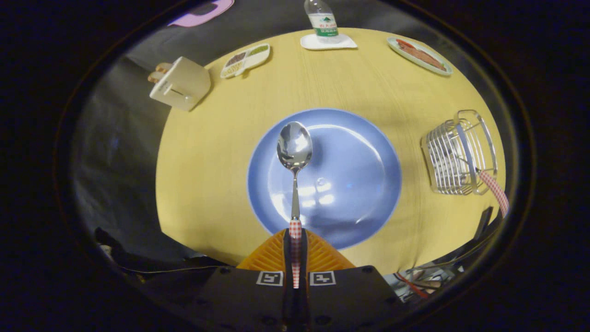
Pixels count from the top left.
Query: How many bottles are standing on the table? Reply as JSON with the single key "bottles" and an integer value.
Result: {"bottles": 1}
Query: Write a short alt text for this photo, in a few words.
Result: Gripper holding a spoon over a tabletop
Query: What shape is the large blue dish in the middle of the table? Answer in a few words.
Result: Round
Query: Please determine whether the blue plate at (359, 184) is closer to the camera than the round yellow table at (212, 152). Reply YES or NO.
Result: YES.
